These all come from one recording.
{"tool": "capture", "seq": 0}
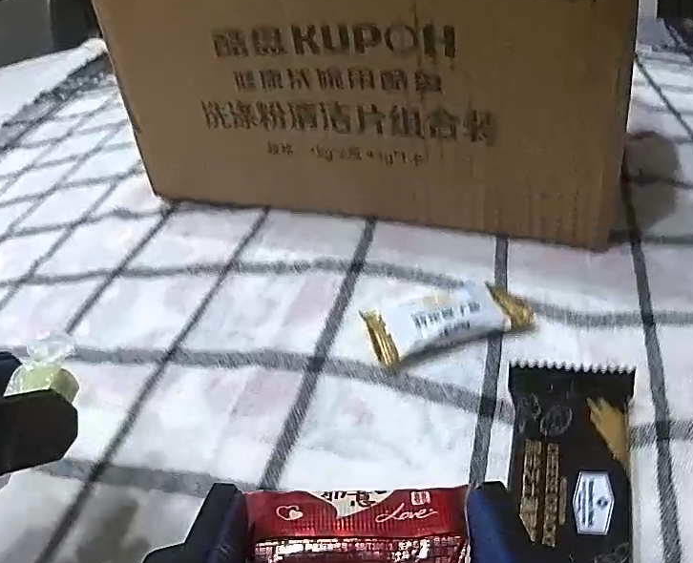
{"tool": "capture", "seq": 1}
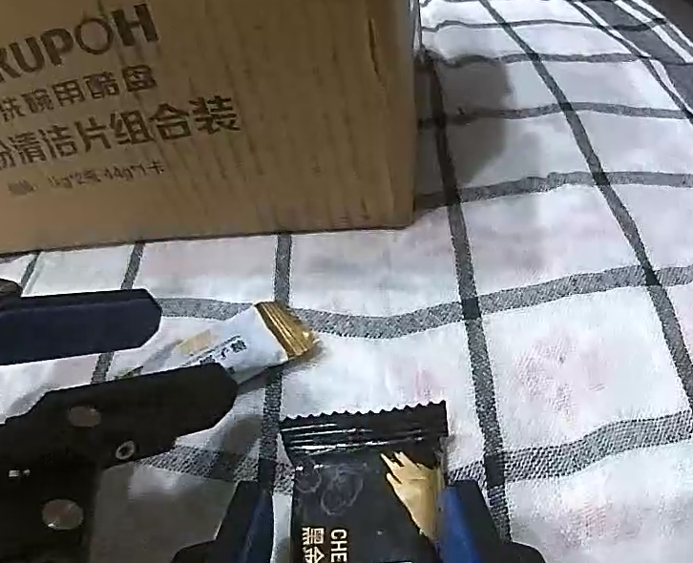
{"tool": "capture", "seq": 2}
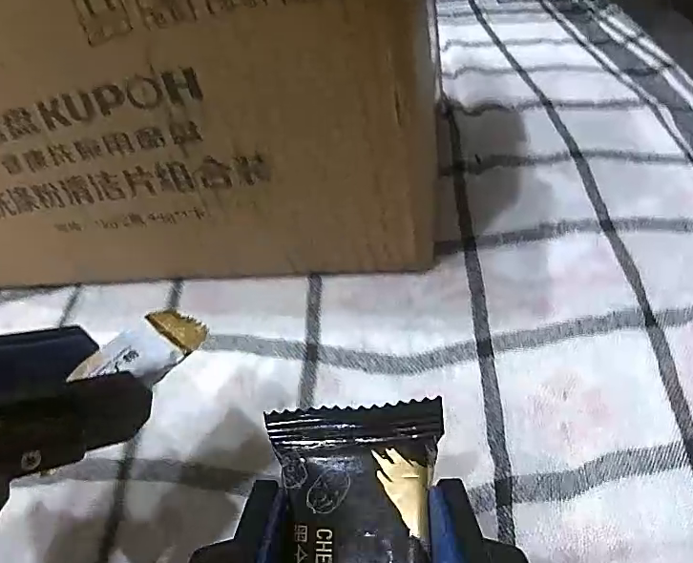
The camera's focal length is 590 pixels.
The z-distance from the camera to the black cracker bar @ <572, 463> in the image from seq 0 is 15 cm.
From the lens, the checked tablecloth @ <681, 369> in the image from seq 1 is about 14 cm away.
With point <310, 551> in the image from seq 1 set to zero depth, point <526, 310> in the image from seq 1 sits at 5 cm.
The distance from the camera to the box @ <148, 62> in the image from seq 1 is 16 cm.
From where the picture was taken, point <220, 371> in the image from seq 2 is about 20 cm away.
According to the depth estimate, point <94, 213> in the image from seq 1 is 21 cm from the camera.
